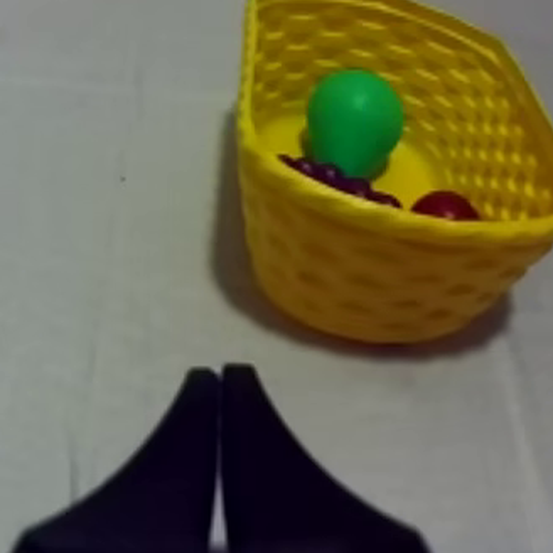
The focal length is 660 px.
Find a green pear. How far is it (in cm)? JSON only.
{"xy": [353, 120], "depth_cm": 38.0}
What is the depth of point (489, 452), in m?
0.30
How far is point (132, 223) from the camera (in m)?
0.37
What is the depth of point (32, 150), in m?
0.39
